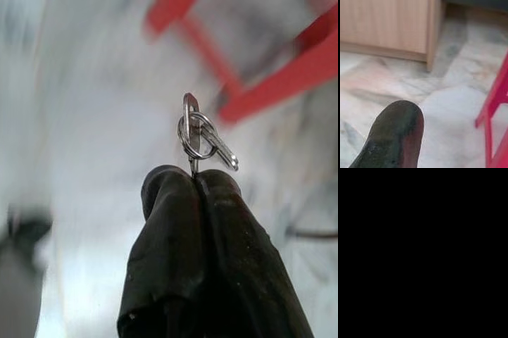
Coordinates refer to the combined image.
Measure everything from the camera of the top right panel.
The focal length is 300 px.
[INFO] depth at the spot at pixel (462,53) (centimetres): 124.1
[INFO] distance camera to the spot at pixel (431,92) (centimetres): 106.2
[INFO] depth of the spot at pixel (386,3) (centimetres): 97.7
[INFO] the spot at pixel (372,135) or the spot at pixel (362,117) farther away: spot at pixel (362,117)
